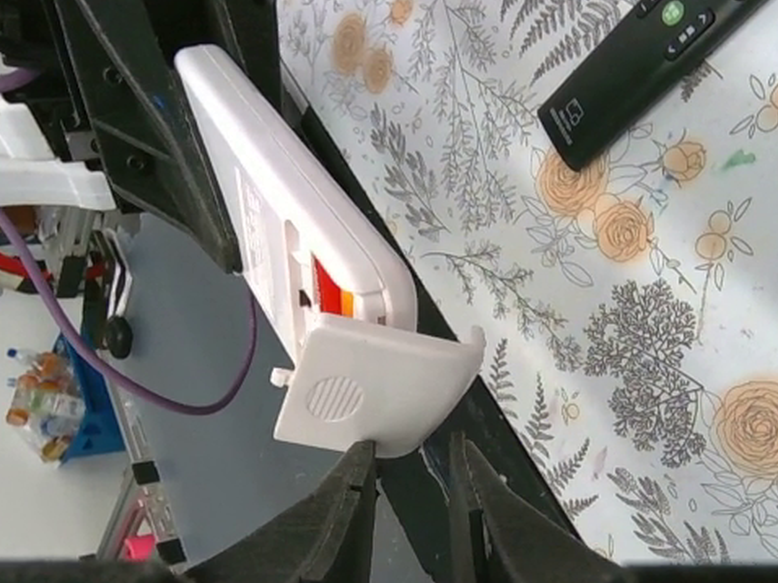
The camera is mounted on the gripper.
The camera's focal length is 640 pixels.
How far is the black remote at pixel column 690, row 12 from my fingertips in centimetres? Roughly is fine. -> Approximately 22 cm.
